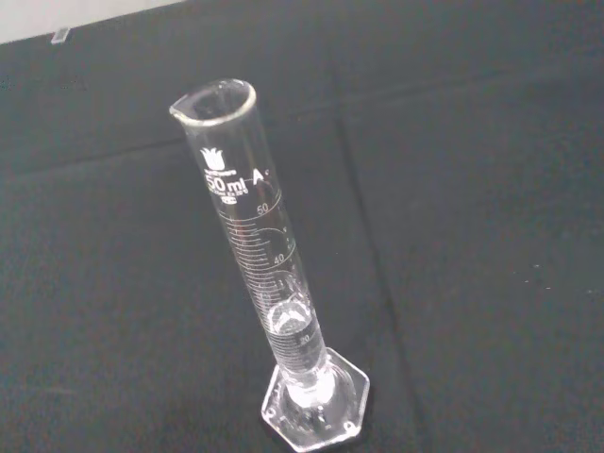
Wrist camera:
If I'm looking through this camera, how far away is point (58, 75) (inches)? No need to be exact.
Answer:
That's 28 inches.
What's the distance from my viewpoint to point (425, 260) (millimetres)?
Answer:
390 millimetres from the camera.
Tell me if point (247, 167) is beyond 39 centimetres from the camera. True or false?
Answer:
False.
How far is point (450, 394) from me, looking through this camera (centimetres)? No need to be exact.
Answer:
Roughly 32 centimetres.
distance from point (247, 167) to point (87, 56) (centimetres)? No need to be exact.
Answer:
My estimate is 62 centimetres.
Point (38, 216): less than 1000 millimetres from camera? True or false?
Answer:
True.
